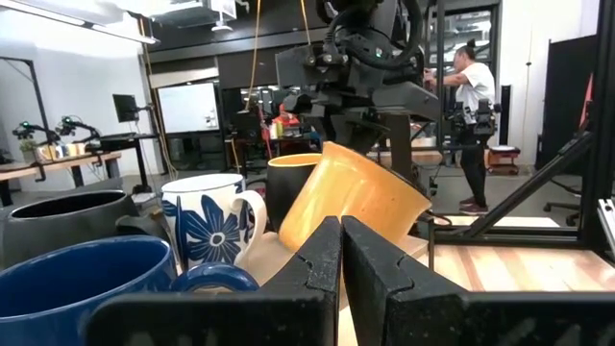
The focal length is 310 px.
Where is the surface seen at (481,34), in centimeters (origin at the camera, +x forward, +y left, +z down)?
(448.7, -249.9, -206.9)

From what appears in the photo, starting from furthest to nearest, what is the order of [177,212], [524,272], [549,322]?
[524,272] → [177,212] → [549,322]

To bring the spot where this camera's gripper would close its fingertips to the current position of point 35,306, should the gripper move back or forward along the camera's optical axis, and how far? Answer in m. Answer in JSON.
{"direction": "forward", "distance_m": 0.066}

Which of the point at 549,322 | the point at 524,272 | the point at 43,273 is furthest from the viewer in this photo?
the point at 524,272

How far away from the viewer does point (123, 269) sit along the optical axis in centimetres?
20.5

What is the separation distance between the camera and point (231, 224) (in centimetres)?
28.2

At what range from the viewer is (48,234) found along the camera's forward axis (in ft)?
0.651

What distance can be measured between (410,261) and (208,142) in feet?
17.169

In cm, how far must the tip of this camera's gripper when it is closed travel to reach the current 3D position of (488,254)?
67.8

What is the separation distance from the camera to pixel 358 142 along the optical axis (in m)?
0.329

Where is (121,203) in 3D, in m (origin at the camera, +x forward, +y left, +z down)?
(0.239, 0.147, 0.021)

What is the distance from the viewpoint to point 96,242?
0.665ft

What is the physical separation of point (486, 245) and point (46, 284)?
2.496ft

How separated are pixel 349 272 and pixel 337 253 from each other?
16mm

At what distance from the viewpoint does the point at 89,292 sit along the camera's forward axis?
19.6cm

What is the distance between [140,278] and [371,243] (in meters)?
0.132

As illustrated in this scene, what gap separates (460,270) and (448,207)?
289.0cm

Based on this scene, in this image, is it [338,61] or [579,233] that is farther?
[579,233]

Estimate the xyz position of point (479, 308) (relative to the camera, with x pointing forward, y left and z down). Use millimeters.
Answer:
(35, -19, 15)

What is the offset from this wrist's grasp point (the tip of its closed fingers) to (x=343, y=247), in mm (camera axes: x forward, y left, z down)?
(-20, 1, 2)

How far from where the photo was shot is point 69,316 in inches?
5.35

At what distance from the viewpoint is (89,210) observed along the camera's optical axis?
0.215 metres

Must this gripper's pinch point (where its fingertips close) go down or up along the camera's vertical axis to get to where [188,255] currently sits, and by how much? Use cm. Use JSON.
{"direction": "down", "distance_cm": 5.0}

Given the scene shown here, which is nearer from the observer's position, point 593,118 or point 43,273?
point 43,273

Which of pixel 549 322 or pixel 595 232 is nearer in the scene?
pixel 549 322

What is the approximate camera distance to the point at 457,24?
450.3 centimetres

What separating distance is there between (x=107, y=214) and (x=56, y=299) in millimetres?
61
